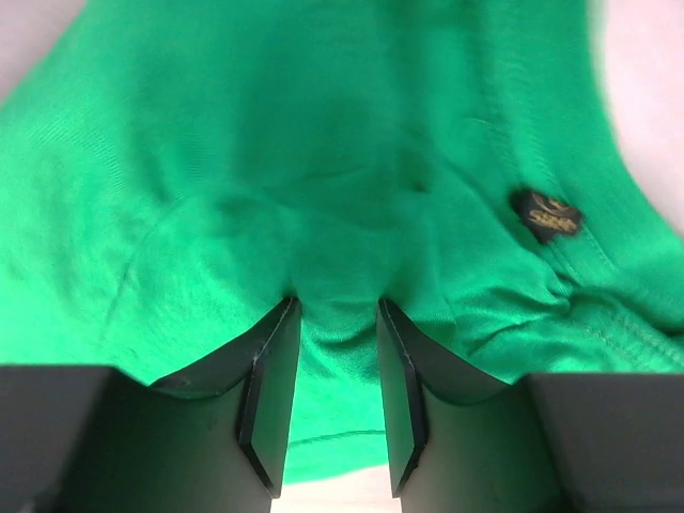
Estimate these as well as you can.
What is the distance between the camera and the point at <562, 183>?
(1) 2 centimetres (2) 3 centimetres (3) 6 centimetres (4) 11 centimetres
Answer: (4) 11 centimetres
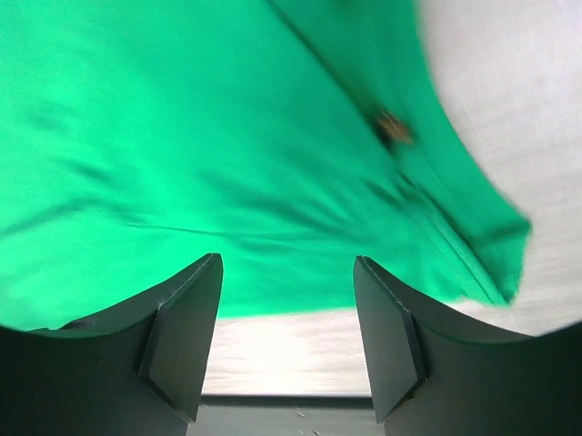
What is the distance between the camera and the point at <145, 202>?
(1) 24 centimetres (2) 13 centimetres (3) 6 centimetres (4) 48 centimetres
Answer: (1) 24 centimetres
